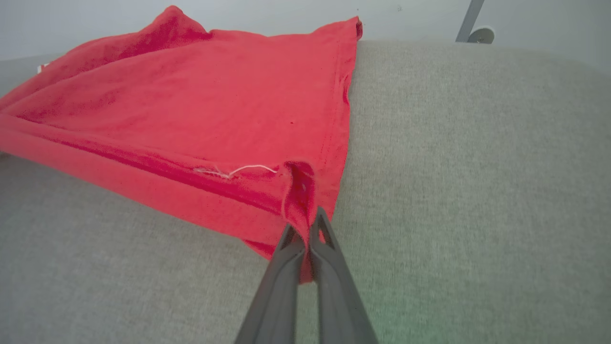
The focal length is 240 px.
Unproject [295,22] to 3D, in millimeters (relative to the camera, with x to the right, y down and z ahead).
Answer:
(-17, -268, 417)

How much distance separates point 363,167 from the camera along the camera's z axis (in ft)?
0.572

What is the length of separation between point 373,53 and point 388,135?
0.114 metres

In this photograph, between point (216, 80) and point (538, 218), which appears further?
point (216, 80)

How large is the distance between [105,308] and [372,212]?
186mm

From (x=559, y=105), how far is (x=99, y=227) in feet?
1.277

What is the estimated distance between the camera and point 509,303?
0.126 meters

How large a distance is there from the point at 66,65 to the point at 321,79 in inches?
10.22

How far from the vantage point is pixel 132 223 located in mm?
172

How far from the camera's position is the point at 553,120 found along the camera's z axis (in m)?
0.184

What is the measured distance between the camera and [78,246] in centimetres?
17.0

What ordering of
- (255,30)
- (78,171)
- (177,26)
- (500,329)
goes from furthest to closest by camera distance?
(255,30), (177,26), (78,171), (500,329)

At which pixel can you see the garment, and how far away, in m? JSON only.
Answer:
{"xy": [191, 91], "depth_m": 0.219}

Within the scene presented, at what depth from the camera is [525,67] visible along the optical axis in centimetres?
22.1

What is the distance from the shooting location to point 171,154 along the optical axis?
16.7cm

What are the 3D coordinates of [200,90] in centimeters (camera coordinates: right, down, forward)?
(-9.7, -7.6, 21.9)

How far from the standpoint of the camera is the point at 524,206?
0.494 ft
